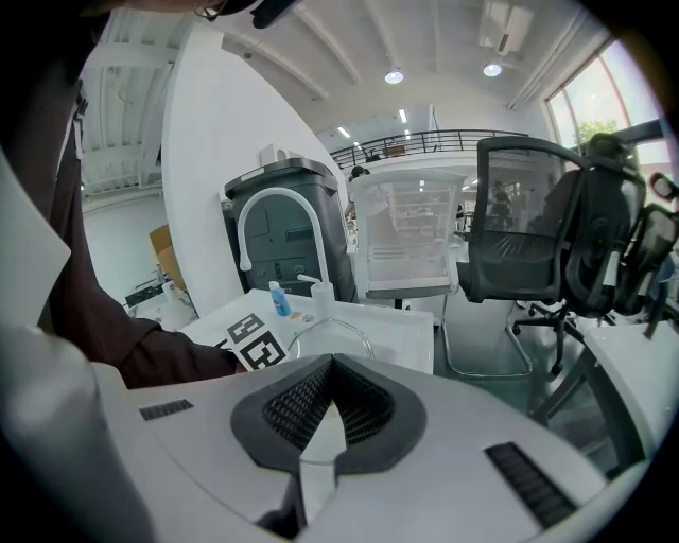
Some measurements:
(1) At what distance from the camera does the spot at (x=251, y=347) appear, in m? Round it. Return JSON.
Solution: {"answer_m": 0.19}
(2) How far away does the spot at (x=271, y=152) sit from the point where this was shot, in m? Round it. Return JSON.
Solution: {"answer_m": 1.66}
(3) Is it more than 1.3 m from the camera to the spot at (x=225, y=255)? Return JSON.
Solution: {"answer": false}
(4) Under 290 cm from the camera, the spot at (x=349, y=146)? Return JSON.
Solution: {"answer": false}
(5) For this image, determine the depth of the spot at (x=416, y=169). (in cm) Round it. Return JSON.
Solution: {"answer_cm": 47}
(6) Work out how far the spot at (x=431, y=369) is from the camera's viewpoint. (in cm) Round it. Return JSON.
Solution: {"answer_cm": 22}
